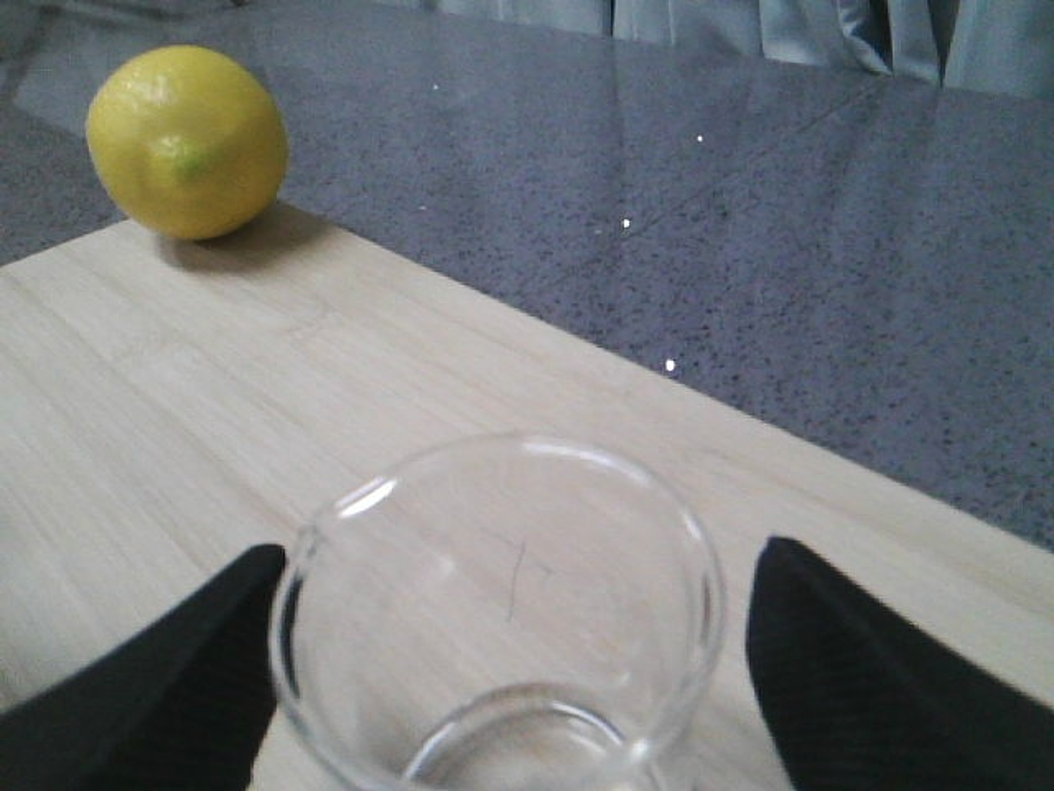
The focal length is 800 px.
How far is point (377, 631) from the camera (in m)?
0.163
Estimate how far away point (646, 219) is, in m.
0.336
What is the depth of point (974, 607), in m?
0.152
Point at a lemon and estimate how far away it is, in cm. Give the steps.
Position in the image: (188, 147)
Opposite edges: (103, 184), (272, 99)
Span in the image = sqrt((272 - 103)^2 + (184 - 99)^2) = 189 px
Real span ≈ 6.2 cm
Distance = focal length * real span / span in the image = 800 * 6.2 / 189 = 26.2 cm
